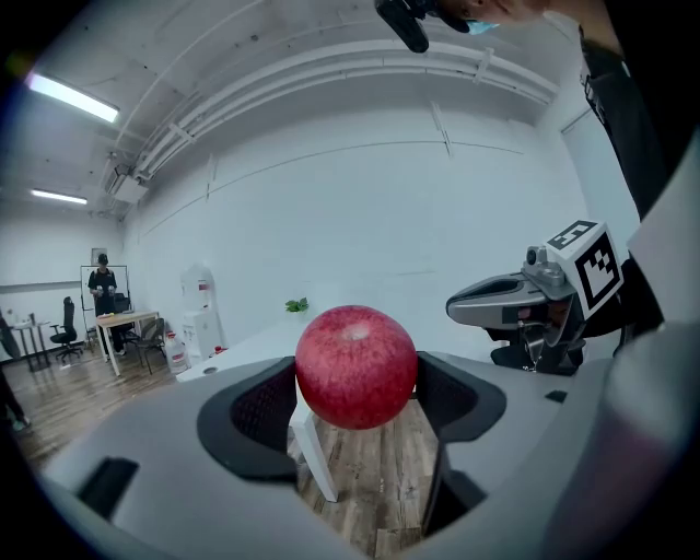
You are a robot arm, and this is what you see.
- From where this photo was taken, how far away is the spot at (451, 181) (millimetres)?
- about 1095 mm
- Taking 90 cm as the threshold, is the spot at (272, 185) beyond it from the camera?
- yep
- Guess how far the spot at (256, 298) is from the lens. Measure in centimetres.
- about 138.2 cm
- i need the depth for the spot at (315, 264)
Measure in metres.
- about 1.278 m
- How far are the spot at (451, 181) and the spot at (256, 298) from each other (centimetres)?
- about 194.9 cm
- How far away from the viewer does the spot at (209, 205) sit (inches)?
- about 57.4 in
